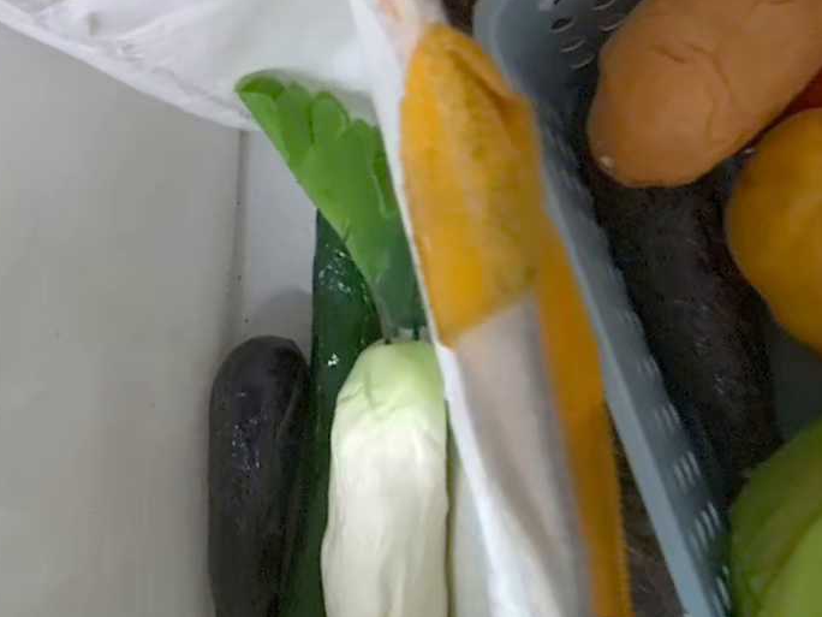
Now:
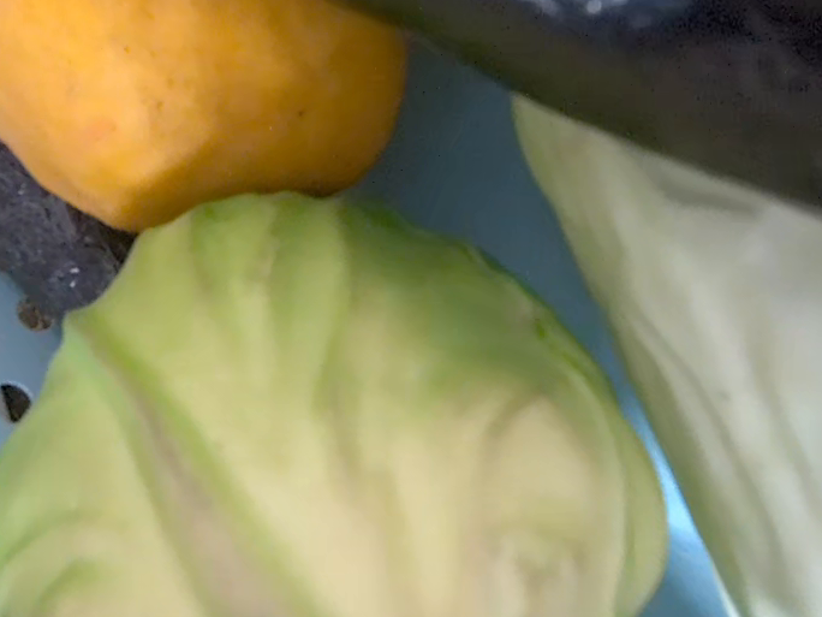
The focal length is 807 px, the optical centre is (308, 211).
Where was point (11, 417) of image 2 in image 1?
[654, 435]
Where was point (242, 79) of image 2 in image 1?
out of view
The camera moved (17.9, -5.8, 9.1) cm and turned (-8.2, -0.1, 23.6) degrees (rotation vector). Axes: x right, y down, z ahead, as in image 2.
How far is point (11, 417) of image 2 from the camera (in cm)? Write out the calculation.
Match in image 1: (654, 435)
Lens distortion: small, but non-square pixels can throw off triangulation
Depth by eye ≈ 16.4 cm
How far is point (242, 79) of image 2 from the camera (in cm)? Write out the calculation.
Match in image 1: out of view, so can't triangulate
Depth by eye ≈ 10.8 cm
